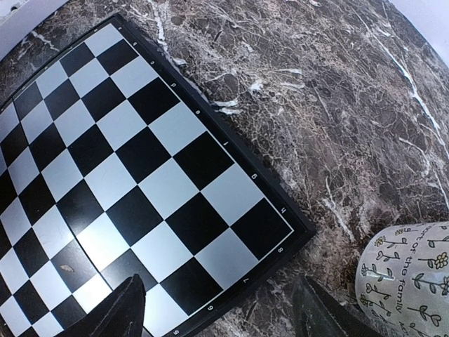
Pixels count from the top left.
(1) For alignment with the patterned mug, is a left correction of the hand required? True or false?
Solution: False.
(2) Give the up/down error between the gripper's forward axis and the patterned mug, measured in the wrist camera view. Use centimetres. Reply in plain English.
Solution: Move 2.0 cm down.
